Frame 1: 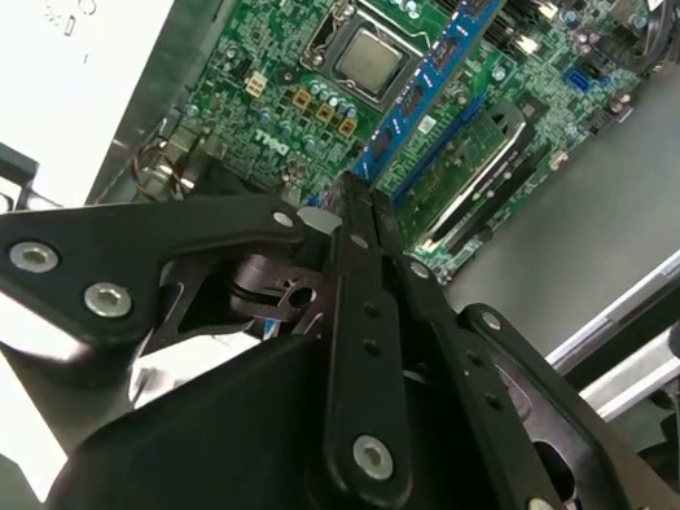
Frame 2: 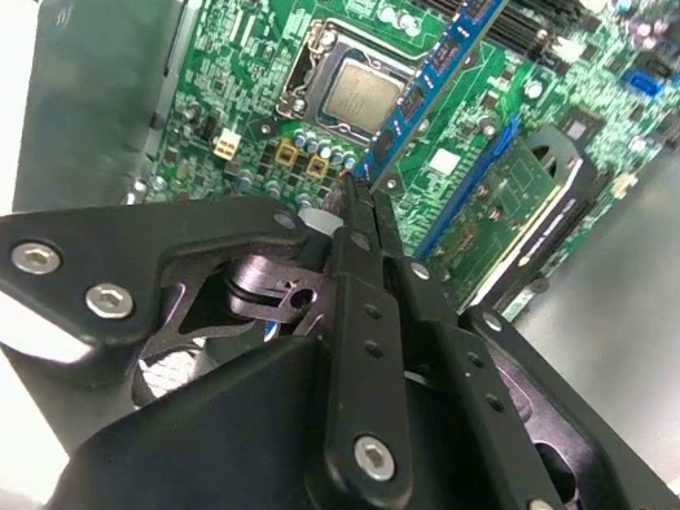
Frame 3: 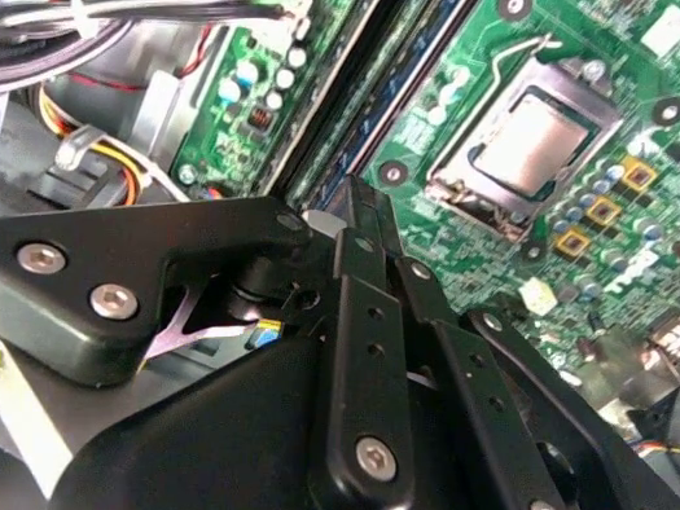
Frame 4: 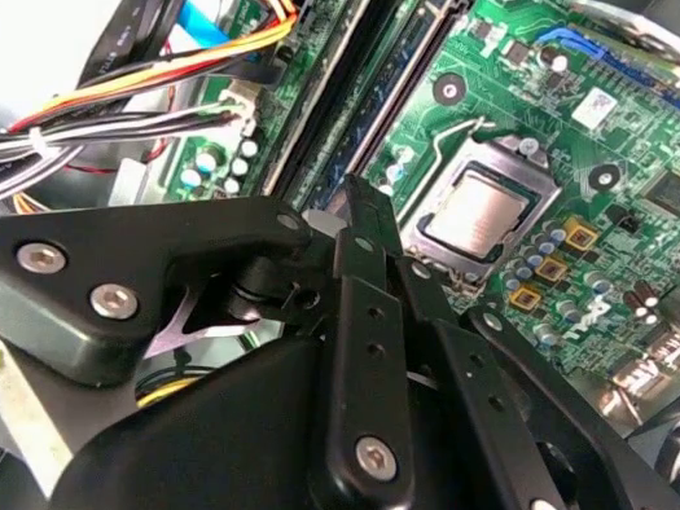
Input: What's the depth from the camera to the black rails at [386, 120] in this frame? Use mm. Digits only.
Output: 190
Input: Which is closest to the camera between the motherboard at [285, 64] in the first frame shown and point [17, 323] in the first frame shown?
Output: point [17, 323] in the first frame shown
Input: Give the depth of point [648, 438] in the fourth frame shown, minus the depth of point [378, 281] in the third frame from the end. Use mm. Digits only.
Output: 97
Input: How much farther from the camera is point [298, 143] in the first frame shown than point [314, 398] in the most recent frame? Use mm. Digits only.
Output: 283
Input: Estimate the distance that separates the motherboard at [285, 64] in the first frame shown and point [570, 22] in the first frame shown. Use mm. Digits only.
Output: 178
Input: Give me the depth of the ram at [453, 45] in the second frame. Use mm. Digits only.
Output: 173
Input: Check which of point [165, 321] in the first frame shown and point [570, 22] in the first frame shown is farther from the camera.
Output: point [570, 22] in the first frame shown
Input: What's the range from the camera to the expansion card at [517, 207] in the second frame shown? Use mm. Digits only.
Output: 228
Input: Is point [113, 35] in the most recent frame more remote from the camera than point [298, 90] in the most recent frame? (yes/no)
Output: No
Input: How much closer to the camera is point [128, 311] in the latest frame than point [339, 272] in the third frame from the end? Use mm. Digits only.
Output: 38
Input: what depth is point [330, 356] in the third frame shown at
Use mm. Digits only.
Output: 83
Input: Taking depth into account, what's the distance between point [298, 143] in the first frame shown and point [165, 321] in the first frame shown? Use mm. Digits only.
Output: 280
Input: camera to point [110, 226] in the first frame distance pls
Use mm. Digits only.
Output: 86
